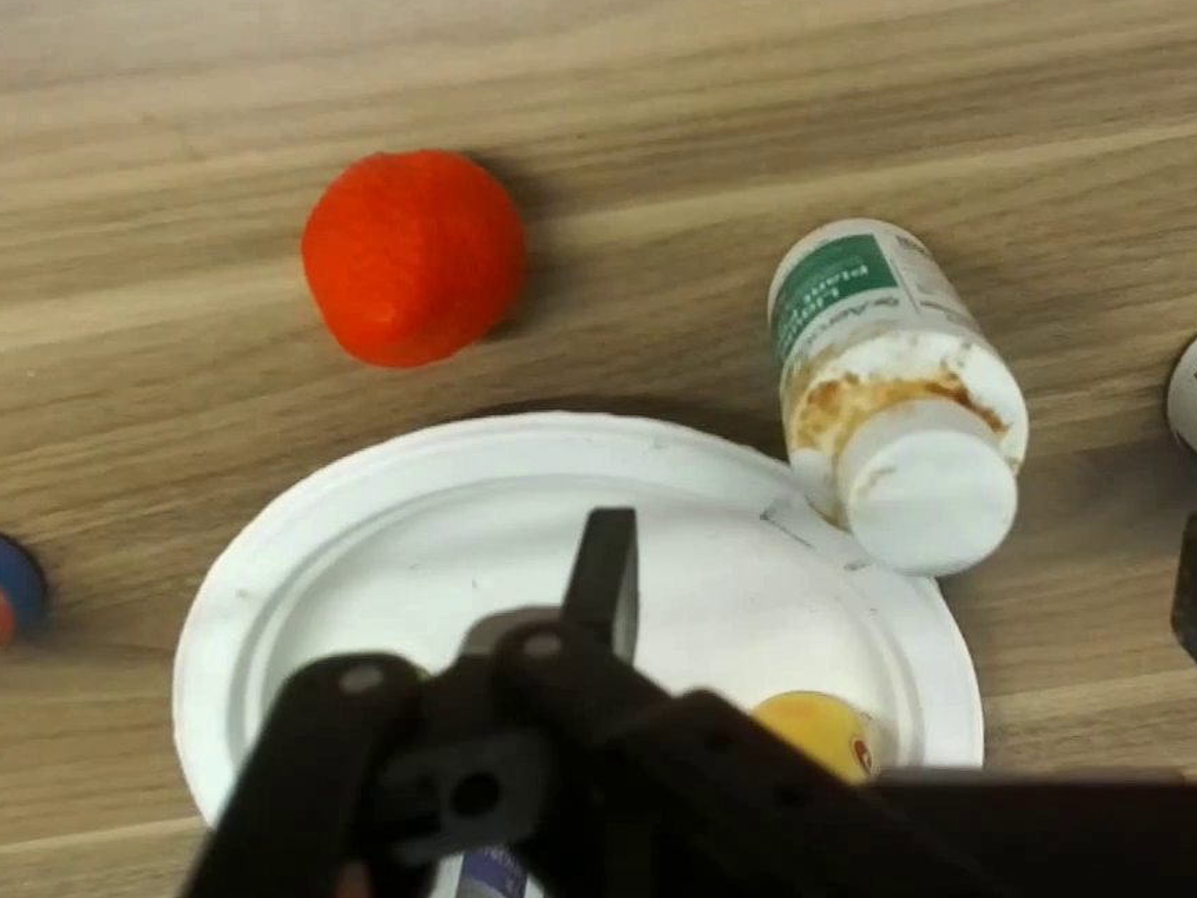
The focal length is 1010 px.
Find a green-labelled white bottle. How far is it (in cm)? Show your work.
Position in the image: (904, 385)
Edges: (793, 465), (985, 337)
Size in the image = sqrt((985 - 793)**2 + (465 - 337)**2) = 231 px
Real size ~ 3.8 cm
Depth = focal length * real size / size in the image = 1010 * 3.8 / 231 = 16.6 cm
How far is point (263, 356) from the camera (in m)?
0.249
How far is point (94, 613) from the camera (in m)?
0.280
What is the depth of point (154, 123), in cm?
22.6
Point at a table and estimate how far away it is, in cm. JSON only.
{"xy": [660, 80], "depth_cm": 22.4}
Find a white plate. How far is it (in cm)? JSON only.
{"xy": [494, 526], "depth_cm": 26.5}
